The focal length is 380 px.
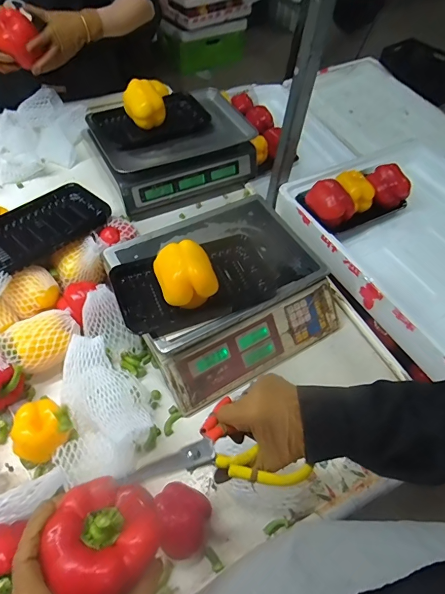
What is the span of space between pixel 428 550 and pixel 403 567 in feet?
0.072

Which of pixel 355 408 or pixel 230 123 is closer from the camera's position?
pixel 355 408

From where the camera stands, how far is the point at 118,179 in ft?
2.565

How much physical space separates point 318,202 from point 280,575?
652 millimetres

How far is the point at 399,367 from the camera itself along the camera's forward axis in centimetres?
65.3

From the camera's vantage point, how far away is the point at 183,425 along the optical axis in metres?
0.592

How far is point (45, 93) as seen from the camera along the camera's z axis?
979mm

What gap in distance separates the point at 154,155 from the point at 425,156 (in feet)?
2.140

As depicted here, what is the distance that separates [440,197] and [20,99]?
40.94 inches

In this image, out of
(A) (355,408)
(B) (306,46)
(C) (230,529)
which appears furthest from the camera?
(B) (306,46)

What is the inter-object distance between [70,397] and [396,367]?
0.532 m

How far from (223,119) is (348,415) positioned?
2.459 feet

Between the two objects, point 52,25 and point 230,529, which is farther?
point 52,25

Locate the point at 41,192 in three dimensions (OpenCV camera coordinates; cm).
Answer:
(-42.9, -24.6, 91.5)

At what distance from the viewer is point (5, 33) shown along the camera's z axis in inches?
30.97

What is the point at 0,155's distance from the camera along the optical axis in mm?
925

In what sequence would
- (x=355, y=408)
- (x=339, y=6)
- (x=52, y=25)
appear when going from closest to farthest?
(x=355, y=408) < (x=52, y=25) < (x=339, y=6)

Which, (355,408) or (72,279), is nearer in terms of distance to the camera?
(355,408)

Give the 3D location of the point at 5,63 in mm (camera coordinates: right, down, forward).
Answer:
(-458, -493, 823)

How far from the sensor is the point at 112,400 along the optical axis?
1.760 ft

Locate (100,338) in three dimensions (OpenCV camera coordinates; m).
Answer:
(-0.197, 0.067, 0.616)

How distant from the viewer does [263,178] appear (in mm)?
1090

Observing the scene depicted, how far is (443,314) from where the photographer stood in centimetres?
70.8
